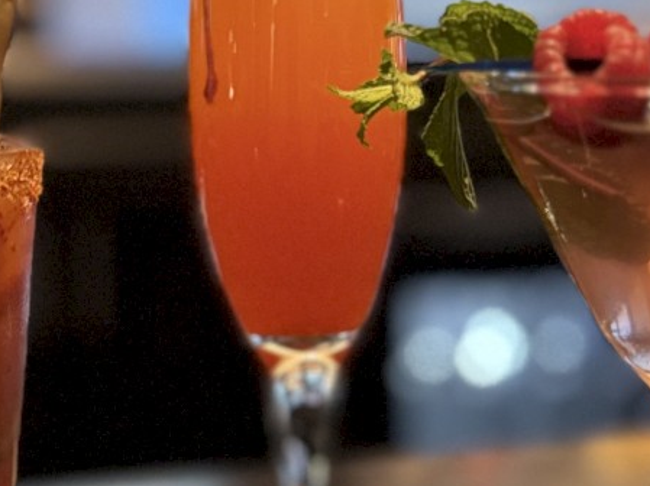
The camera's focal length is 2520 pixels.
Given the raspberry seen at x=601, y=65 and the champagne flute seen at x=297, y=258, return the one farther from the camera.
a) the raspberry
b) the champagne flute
b) the champagne flute
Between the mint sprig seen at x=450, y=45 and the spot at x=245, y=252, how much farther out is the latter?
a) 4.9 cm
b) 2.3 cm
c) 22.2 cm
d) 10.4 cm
d) 10.4 cm
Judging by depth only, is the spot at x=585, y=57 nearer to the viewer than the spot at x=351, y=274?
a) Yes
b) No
a) Yes
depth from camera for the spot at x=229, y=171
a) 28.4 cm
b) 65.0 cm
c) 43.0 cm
b) 65.0 cm
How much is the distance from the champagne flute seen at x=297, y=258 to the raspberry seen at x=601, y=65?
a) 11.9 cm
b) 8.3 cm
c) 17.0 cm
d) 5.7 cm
c) 17.0 cm
